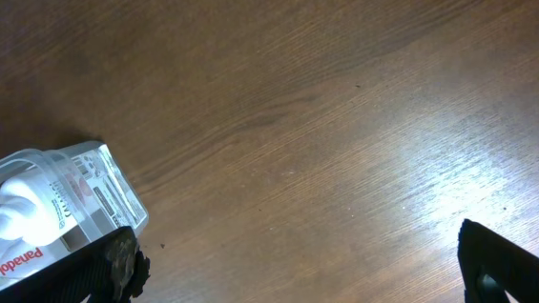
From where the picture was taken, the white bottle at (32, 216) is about 24.4 centimetres away.
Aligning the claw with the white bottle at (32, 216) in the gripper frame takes 20.2 centimetres left and 9.3 centimetres down.
